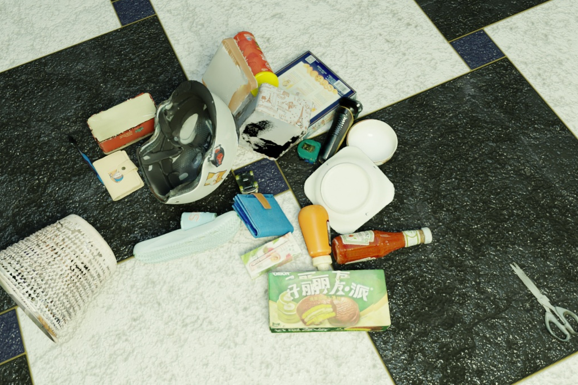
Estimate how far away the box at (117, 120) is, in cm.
127.2
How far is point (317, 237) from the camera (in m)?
1.083
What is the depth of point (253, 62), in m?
1.252
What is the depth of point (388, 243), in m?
1.073
